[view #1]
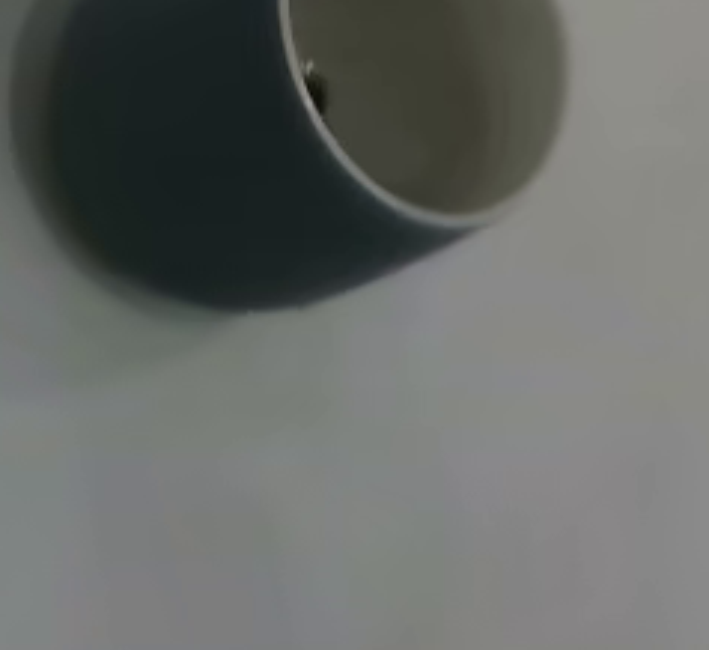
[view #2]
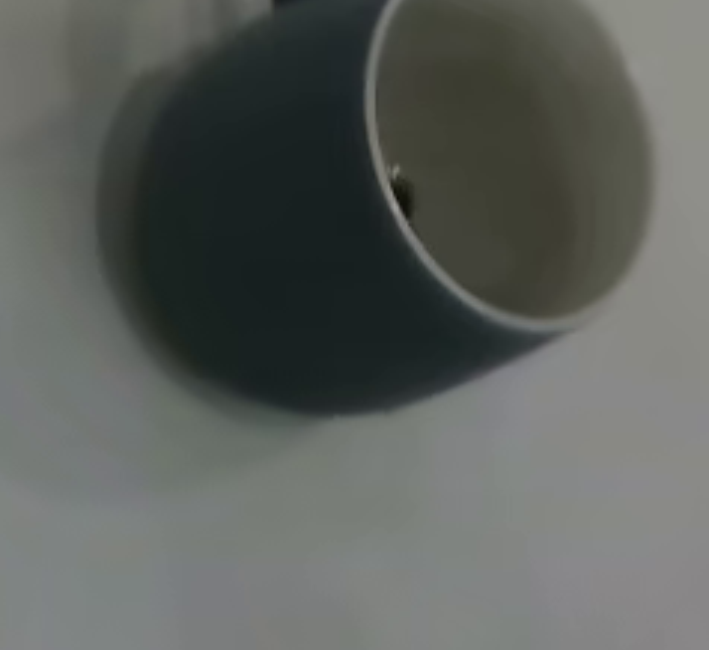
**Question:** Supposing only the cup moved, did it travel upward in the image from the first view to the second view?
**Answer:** no

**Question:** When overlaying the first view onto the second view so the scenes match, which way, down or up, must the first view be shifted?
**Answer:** down

